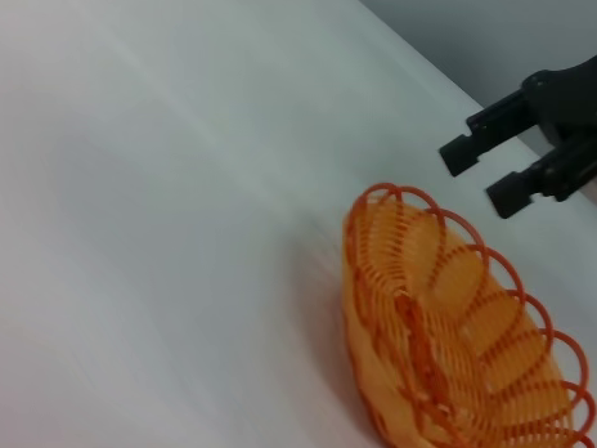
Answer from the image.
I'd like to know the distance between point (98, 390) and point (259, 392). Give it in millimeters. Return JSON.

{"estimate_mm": 71}

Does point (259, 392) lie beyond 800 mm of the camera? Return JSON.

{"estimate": false}

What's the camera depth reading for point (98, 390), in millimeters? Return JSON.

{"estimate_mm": 289}

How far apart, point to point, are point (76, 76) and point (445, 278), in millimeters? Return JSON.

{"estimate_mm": 221}

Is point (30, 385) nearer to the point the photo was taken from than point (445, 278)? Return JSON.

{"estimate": true}

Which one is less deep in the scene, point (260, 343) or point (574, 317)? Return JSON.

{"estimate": "point (260, 343)"}

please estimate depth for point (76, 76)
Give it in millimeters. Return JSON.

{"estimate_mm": 417}

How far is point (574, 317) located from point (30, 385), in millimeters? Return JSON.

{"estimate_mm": 386}

